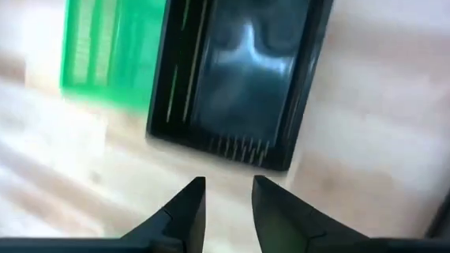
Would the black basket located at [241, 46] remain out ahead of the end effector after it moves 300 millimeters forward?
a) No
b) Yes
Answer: a) No
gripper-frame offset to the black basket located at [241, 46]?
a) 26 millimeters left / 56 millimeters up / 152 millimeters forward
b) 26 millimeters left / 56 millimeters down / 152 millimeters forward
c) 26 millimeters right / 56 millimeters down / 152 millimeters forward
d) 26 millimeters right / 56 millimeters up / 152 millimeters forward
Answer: d) 26 millimeters right / 56 millimeters up / 152 millimeters forward
